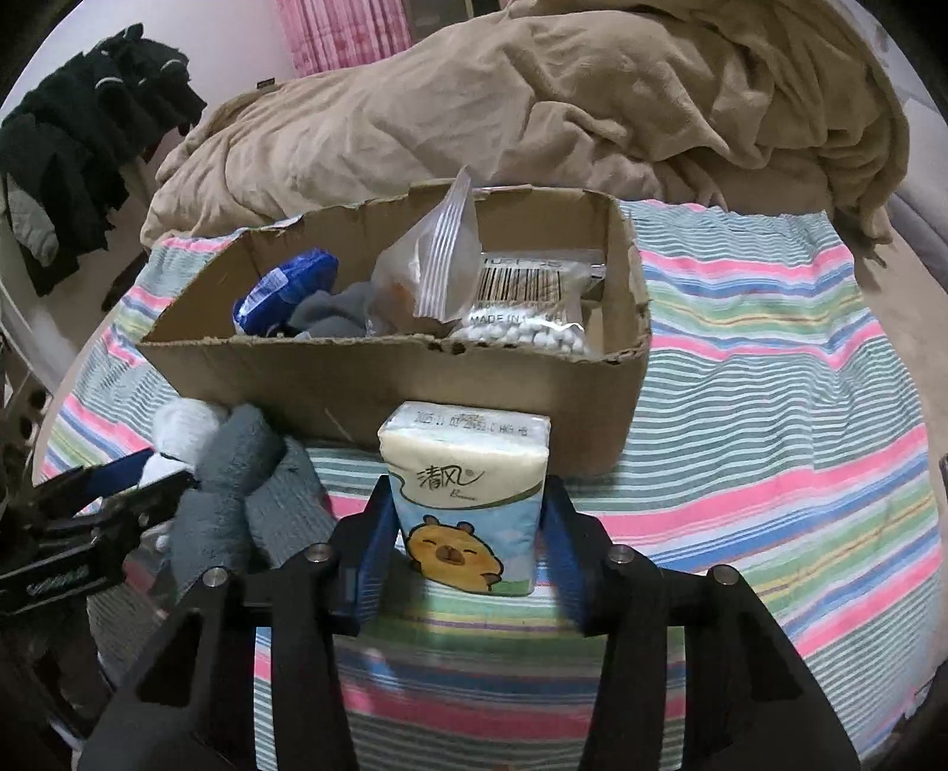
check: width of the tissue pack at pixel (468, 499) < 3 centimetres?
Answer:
no
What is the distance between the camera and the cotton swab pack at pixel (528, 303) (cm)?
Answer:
14.4
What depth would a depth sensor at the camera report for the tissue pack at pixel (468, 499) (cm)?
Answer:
9.7
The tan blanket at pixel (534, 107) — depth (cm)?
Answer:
24.3
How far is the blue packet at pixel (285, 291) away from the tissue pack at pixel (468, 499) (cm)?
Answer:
14.7
